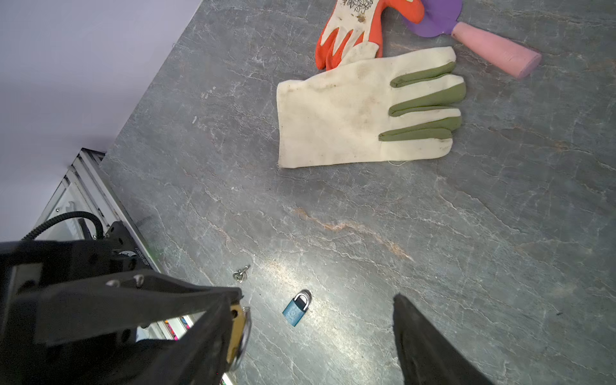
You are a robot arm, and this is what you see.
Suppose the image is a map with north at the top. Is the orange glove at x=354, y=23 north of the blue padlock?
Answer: yes
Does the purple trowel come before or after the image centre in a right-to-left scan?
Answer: before
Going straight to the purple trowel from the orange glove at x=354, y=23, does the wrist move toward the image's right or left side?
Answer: right
